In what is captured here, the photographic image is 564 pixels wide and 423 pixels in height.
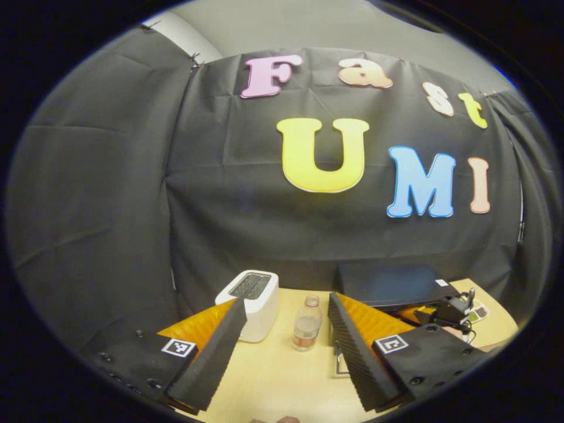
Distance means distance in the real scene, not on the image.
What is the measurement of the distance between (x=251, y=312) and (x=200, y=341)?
36.2 cm

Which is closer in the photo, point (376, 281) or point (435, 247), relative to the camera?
point (376, 281)

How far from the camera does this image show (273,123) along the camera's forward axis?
696mm

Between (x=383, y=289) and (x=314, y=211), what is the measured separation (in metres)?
0.405

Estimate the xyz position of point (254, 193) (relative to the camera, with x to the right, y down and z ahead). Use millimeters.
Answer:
(-105, -79, 715)

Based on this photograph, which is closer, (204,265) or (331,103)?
(331,103)

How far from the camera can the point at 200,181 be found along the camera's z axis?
0.718m

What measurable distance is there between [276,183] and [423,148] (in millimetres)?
655

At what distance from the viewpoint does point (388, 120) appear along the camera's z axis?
0.603 metres

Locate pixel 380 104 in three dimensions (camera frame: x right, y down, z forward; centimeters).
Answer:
(41.5, -51.6, 59.4)

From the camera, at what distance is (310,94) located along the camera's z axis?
0.654 meters

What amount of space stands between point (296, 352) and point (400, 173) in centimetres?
79.3

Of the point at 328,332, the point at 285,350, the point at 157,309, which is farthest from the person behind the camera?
the point at 157,309

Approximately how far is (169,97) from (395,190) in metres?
1.122

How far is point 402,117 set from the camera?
58.2 cm

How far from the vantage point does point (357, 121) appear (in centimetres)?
63.0

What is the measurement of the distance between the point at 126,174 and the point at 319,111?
0.804 meters

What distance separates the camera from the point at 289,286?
760mm

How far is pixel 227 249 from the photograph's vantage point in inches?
30.43

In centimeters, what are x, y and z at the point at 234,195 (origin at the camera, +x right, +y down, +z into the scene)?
(-18.9, -7.0, 72.3)

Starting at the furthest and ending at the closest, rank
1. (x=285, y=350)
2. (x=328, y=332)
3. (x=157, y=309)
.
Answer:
(x=157, y=309)
(x=328, y=332)
(x=285, y=350)

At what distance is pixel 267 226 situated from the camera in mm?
732

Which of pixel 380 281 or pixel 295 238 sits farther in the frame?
pixel 295 238
